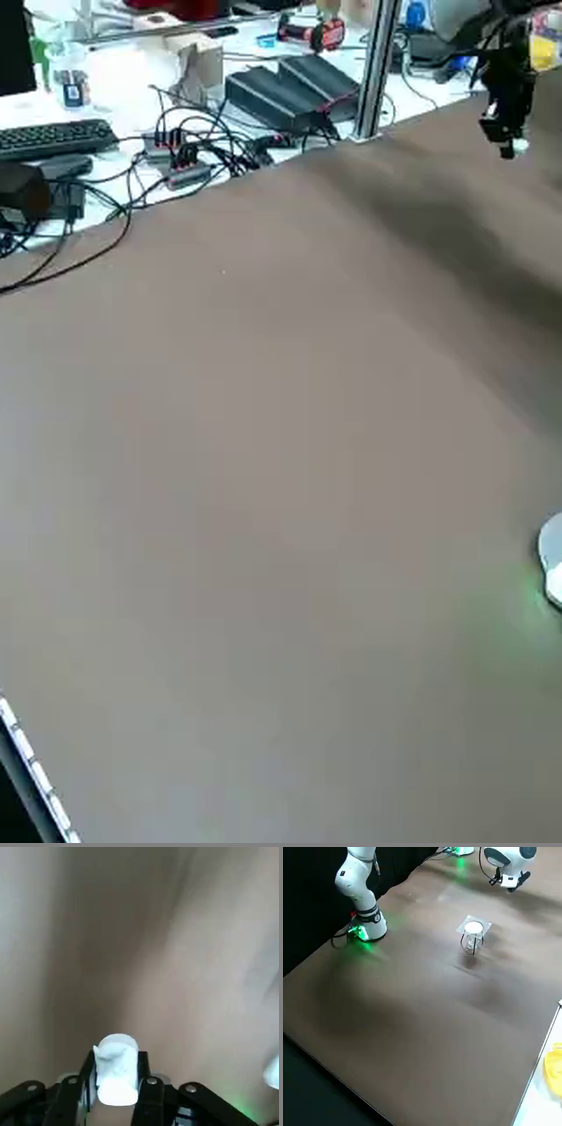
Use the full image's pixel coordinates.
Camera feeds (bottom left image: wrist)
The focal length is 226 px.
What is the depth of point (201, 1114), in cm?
9.2
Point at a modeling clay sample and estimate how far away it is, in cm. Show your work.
Position in the image: (117, 1070)
Endpoints: (116, 1033), (116, 1105)
Size in pixels = 1105 - 1033 = 72 px
Real size ≈ 4.5 cm
Depth = focal length · real size / size in pixels = 226 · 4.5 / 72 = 14.1 cm
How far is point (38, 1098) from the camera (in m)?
0.103
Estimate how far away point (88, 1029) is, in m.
0.401
